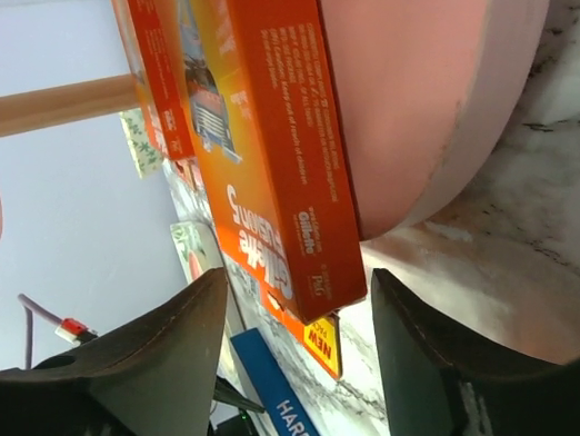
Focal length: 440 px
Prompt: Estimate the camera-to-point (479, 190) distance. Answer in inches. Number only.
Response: 4.8

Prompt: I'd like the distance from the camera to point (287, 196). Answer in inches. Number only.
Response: 4.9

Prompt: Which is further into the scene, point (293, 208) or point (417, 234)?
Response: point (417, 234)

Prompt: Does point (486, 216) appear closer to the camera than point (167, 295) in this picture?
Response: Yes.

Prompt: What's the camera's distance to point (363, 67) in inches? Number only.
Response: 4.2

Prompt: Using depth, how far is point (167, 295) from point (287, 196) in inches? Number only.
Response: 36.5

